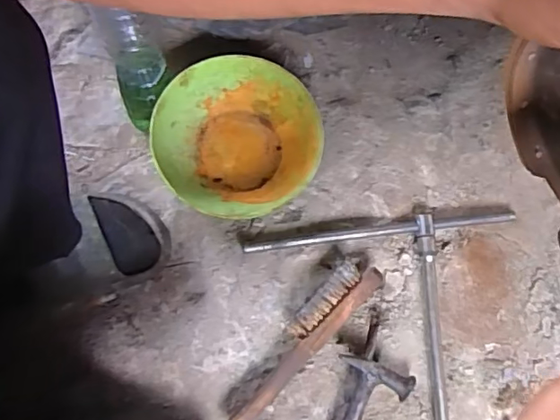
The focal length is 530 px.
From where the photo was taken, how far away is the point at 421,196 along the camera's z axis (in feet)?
2.22

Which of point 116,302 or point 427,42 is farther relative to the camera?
point 427,42

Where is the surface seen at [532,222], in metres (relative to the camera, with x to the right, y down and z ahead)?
(0.323, 0.016, 0.656)

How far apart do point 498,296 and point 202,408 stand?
37.8cm

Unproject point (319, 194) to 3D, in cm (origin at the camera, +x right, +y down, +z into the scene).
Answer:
(5.2, -2.1, 68.9)

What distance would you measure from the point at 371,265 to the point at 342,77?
0.843 feet

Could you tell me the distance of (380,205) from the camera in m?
0.67

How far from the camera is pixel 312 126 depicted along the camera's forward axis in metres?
0.66

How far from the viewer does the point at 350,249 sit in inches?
26.37

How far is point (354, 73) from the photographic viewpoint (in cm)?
71.9

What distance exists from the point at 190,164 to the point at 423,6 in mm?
448

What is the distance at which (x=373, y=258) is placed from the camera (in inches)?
26.28

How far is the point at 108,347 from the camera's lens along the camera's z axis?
64.2 cm

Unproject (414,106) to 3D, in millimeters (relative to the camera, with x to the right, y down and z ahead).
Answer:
(182, -140, 699)

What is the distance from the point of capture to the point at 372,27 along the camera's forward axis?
73.5cm

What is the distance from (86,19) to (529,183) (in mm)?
631

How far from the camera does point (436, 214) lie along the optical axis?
0.68 metres

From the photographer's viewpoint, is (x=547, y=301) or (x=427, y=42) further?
(x=427, y=42)

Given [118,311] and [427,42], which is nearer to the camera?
[118,311]

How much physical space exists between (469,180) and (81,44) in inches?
21.33

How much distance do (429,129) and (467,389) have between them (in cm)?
32.8
